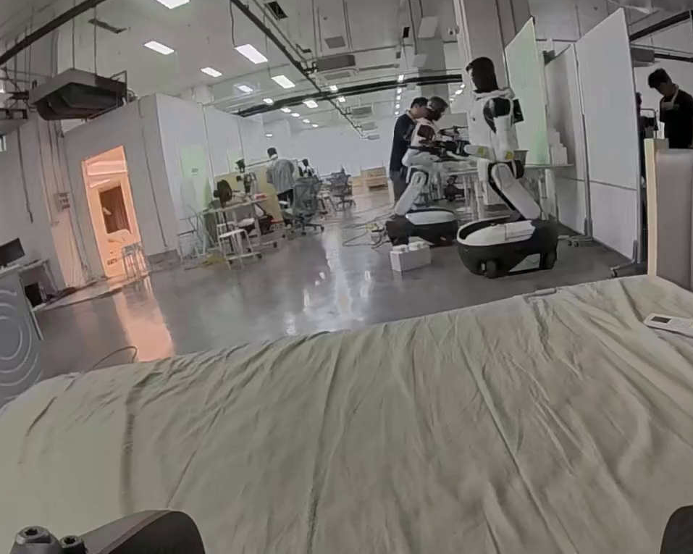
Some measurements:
**Question:** I'd like the distance from the camera to the spot at (576, 203). (in centimeters) Round it.
**Answer:** About 336cm

**Question:** Is the spot at (573, 499) or is the spot at (580, 255) the farther one from the camera?
**Answer:** The spot at (580, 255)

**Question:** farther from camera: the spot at (156, 138) than the spot at (549, 165)? True or false?
**Answer:** True

**Question:** Find the real distance, not the image one, between the spot at (549, 165) and the spot at (295, 309). (in centimeters) Round it.
**Answer:** About 253cm

**Question:** Quick one: the spot at (295, 309) or the spot at (615, 95), which is farther out from the camera?
**Answer:** The spot at (295, 309)

**Question:** need distance the spot at (576, 203) to the spot at (580, 255)
(in centimeters) Round it.
**Answer:** About 74cm

**Question:** Now find how far the spot at (615, 95) is from the spot at (573, 499). (in centimeters) Round it.
**Answer:** About 285cm

